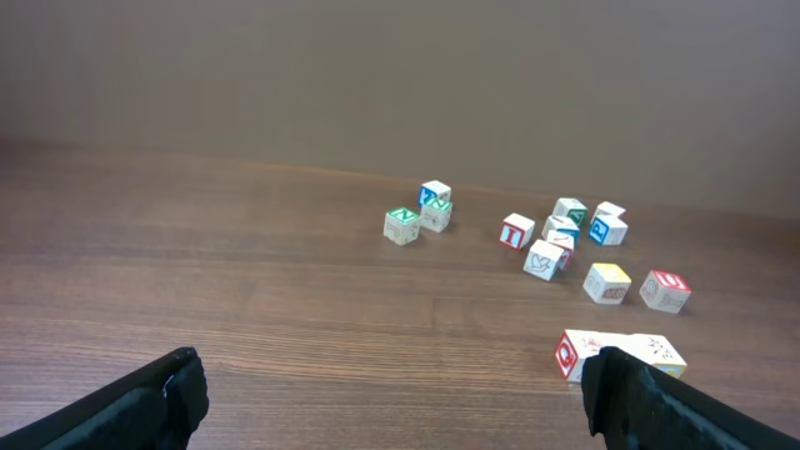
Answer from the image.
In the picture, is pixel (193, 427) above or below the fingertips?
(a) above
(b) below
b
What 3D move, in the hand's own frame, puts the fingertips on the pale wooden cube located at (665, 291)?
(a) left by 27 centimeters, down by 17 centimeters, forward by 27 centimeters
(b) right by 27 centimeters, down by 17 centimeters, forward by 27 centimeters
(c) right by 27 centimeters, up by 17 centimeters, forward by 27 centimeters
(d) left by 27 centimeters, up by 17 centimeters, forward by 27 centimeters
b
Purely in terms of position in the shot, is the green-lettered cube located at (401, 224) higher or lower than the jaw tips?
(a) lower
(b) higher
b
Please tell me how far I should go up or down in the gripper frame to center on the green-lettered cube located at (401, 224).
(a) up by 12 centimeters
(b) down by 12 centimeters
b
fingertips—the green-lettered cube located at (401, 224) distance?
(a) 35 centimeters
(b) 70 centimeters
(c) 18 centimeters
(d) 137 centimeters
a
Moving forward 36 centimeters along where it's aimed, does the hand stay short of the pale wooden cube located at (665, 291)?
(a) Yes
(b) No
b
